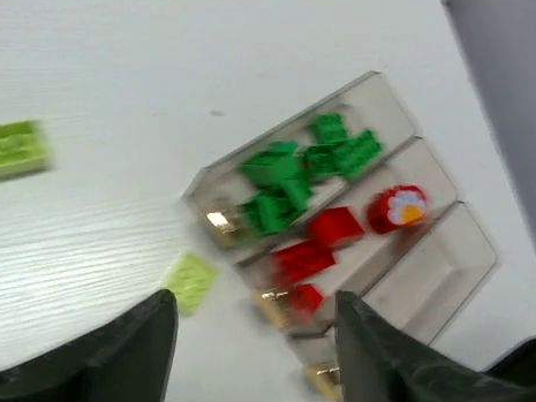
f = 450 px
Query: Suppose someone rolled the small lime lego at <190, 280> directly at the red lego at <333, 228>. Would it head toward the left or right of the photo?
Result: right
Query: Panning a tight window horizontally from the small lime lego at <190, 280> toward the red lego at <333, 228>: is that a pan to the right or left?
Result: right
